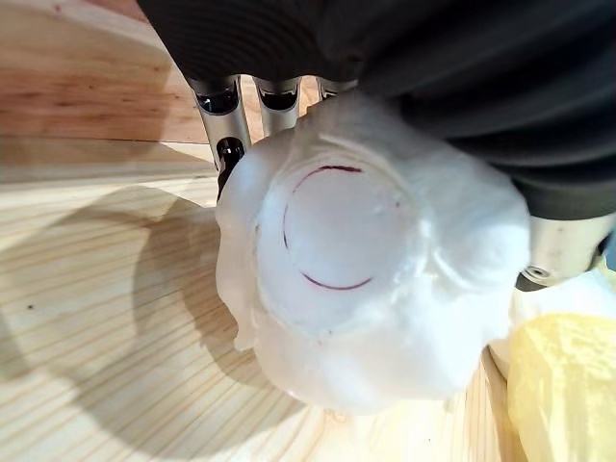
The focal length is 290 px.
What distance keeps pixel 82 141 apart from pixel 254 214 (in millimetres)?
90

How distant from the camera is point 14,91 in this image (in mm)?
88

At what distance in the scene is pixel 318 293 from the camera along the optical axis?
0.068 metres

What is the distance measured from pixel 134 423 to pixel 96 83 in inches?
4.47

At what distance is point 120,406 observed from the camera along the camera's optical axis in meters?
0.075

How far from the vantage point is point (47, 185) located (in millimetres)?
95

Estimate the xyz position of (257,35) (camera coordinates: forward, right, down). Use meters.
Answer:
(0.065, -0.013, -0.046)

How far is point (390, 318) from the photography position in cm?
6.4

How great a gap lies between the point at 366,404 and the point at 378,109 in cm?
7.1

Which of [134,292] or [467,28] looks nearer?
[467,28]

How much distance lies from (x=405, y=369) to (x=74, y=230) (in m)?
0.106

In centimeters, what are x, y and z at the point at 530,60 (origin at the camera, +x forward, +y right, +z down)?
(4.2, 3.1, -2.6)

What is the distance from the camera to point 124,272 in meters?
0.095

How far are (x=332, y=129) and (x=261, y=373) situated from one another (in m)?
0.086

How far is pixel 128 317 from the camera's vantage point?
0.088 metres

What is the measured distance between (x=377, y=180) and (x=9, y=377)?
0.094m

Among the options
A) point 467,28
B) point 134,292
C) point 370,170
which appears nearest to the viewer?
point 467,28

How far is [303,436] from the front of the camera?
102 millimetres

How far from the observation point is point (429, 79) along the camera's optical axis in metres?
0.049

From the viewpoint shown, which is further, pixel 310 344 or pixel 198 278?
pixel 198 278

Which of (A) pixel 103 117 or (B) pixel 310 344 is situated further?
(A) pixel 103 117

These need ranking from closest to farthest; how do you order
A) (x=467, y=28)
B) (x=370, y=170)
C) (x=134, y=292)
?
(x=467, y=28)
(x=370, y=170)
(x=134, y=292)

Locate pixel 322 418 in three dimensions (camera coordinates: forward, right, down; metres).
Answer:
(0.110, 0.003, 0.067)
